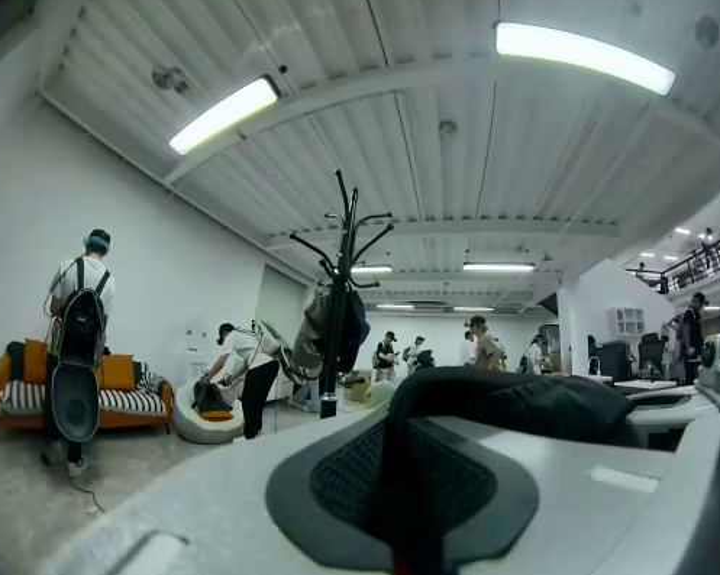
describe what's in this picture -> A wide-angle view of a large white room with several people wearing caps, some with backpack-like gear, a black coat stand in the middle, a sofa on the left and a white surface with a black object up close.
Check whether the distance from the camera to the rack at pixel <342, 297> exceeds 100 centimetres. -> no
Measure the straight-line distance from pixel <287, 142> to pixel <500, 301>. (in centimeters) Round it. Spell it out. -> four hundred fifty-eight centimetres
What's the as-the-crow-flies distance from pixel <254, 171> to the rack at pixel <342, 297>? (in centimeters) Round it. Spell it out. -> two hundred forty-one centimetres
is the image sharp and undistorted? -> No, it has strong wide-angle distortion and the background looks soft.
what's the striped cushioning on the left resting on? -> the orange sofa
